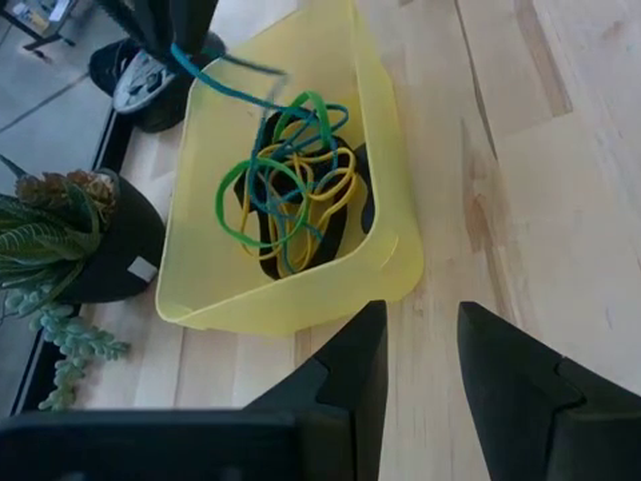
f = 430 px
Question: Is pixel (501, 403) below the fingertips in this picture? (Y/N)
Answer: Y

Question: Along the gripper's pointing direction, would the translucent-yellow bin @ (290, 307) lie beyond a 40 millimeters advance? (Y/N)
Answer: Y

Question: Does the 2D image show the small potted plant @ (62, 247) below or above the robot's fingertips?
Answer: above

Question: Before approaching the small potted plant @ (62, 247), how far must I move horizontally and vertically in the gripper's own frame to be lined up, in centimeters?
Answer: left by 20.3, down by 3.4

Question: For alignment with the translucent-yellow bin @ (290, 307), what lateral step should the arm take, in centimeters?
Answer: left by 5.5

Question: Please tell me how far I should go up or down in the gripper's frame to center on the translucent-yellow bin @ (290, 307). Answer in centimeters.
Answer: down by 4.3

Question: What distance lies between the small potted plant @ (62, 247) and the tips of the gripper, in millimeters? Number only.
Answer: 250

